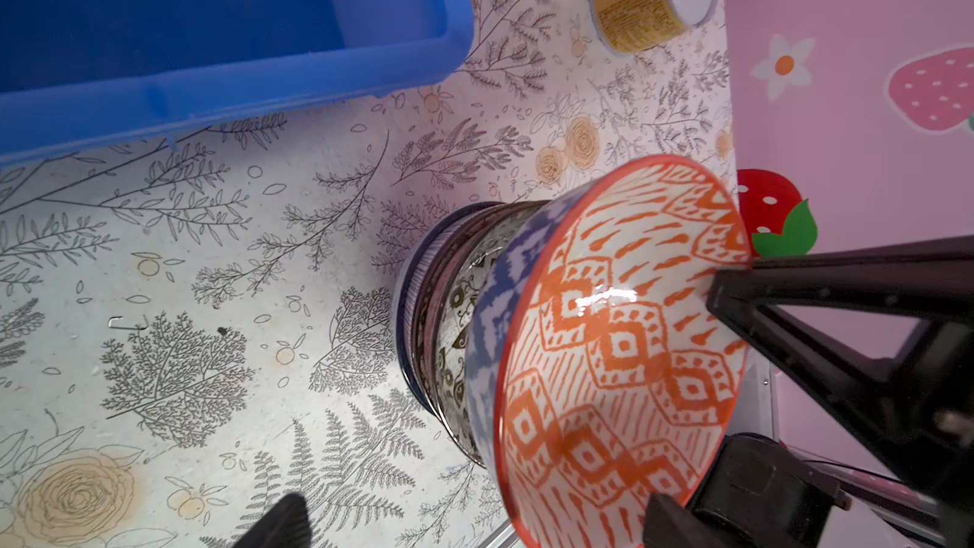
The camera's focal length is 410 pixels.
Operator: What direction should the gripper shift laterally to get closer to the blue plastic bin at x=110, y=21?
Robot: Left.
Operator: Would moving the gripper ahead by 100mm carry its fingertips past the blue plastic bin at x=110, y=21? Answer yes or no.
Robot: No.
